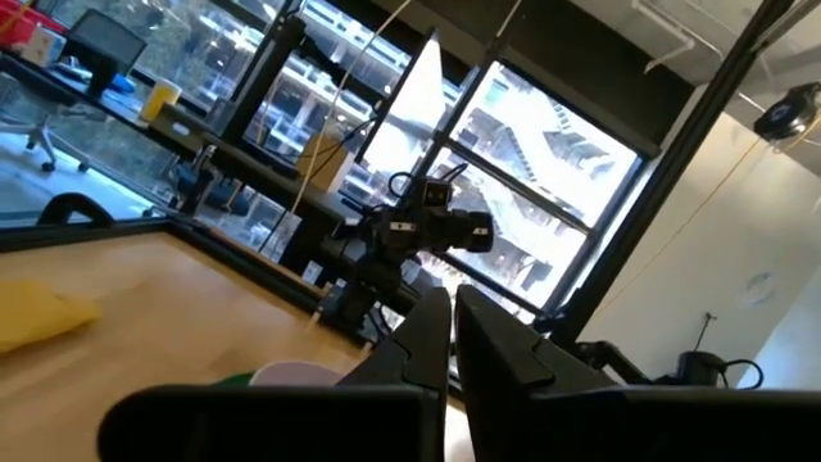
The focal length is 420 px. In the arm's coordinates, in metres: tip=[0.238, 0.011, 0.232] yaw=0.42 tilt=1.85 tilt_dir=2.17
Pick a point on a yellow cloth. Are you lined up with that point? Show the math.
Yellow cloth: pixel (41, 313)
Going straight down, the gripper lands: below the image
Error right in the image ≈ -0.253 m
Error up in the image ≈ 0.242 m
Image right, in the arm's axes = (cos(yaw), sin(yaw)) = (cos(0.42), sin(0.42)) = (0.913, 0.408)
Image up, in the arm's axes = (-sin(yaw), cos(yaw)) = (-0.408, 0.913)
Move = error right × image right + error up × image up = -0.253 × (0.913, 0.408) + 0.242 × (-0.408, 0.913) = (-0.330, 0.118) m
Goal = tip + move = (0.238, 0.011) + (-0.330, 0.118) = (-0.092, 0.129) m
Length of the move = √((-0.330)² + 0.118²) = 0.350 m
Lined up (within 0.02 m)? 0.350 ≥ 0.02, so no
